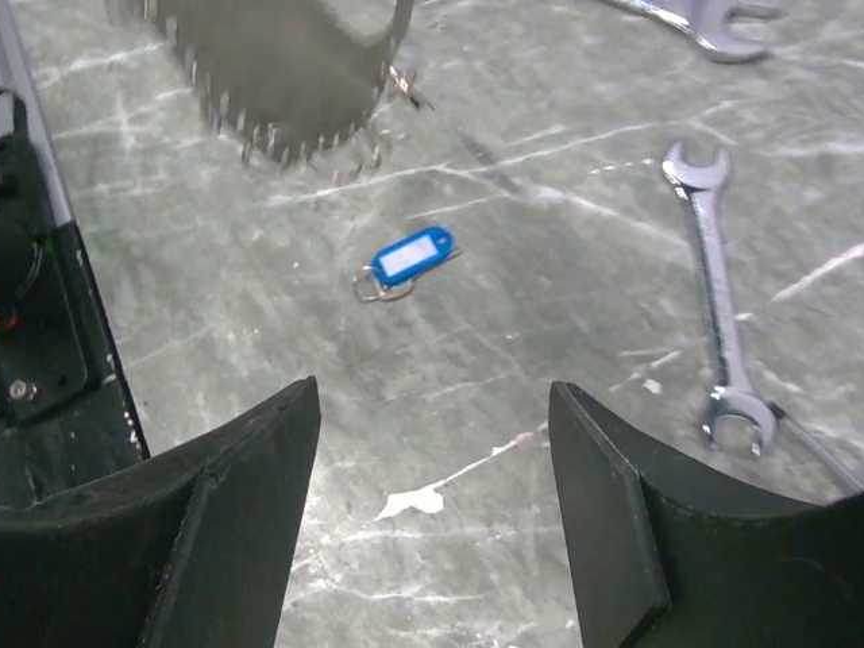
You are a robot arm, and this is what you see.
1. With the camera turned upside down around its lens axis, which side of the blue-tagged key at 409,257 would the silver spanner at 735,401 be on, right or left?
left
2. If the arm is centered on the blue-tagged key at 409,257 and needs to be centered on the silver spanner at 735,401, does it move left or right in the camera view?
right
